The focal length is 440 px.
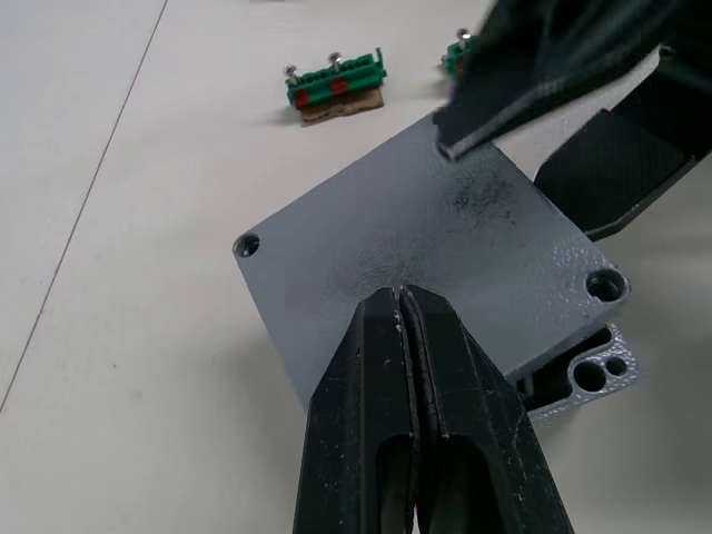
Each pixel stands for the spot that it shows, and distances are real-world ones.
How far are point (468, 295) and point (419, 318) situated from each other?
0.032 meters

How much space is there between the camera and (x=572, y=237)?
0.101m

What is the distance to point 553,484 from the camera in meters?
0.055

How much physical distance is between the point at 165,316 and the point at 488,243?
140 millimetres

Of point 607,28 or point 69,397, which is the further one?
point 69,397

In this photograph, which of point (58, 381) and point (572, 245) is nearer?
point (572, 245)

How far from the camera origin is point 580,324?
0.313 ft

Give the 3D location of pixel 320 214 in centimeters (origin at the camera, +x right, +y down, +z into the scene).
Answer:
(-1.0, -1.5, 12.6)

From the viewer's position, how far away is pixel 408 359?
0.071 meters

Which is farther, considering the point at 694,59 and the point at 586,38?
the point at 694,59

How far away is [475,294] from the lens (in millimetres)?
105

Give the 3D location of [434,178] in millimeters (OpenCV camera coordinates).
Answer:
(21, -23, 118)

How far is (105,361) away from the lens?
0.181 meters

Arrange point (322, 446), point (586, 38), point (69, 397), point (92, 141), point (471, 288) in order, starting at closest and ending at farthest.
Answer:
point (322, 446) < point (586, 38) < point (471, 288) < point (69, 397) < point (92, 141)

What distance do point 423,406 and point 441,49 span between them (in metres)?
0.206

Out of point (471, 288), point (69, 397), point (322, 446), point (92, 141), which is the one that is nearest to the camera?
point (322, 446)

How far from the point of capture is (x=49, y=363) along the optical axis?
0.185 metres

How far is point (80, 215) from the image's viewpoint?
0.723 ft

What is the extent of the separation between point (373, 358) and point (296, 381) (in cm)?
4.6

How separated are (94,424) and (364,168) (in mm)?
144

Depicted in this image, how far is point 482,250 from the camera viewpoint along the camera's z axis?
0.353ft

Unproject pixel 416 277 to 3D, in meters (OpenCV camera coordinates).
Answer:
(0.015, 0.003, 0.110)

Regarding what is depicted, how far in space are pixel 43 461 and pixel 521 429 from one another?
0.608ft
